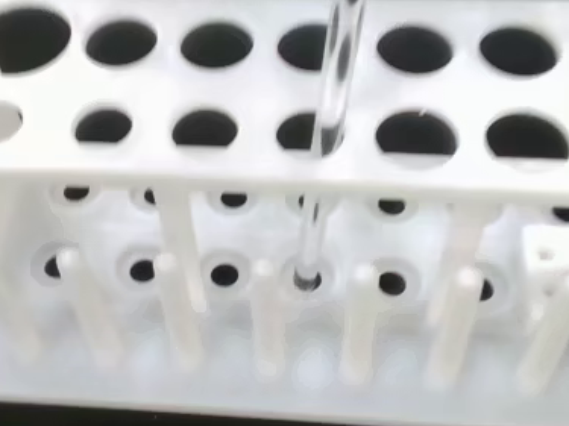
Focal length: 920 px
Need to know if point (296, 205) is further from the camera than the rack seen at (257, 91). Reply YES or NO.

YES

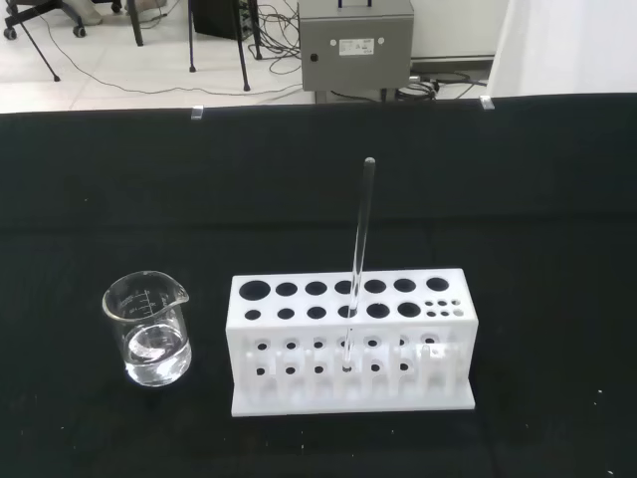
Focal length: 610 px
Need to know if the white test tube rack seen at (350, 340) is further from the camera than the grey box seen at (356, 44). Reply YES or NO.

NO

